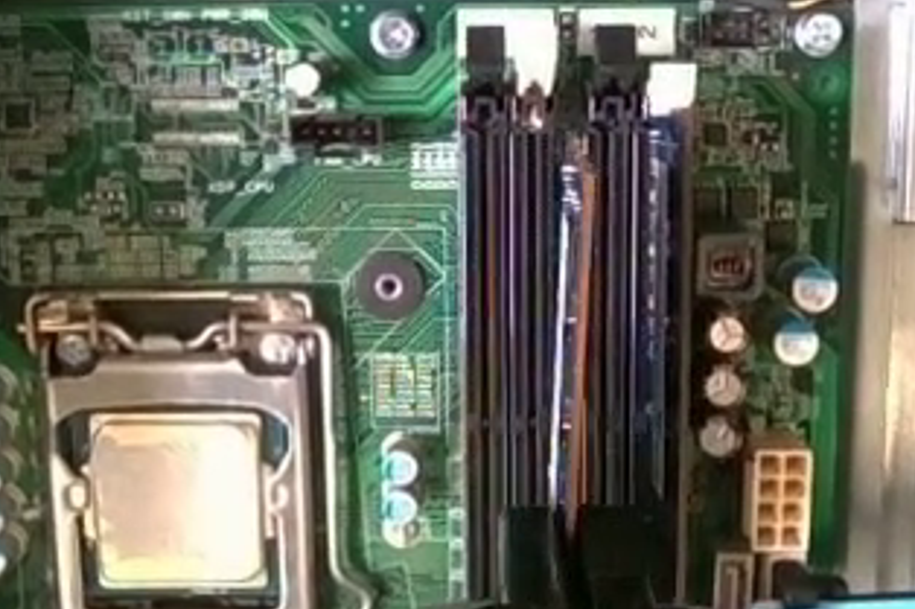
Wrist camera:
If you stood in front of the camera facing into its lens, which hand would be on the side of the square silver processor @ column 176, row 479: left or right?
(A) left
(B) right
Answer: B
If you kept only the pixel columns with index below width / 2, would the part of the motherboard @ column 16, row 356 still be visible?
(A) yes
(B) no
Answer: A
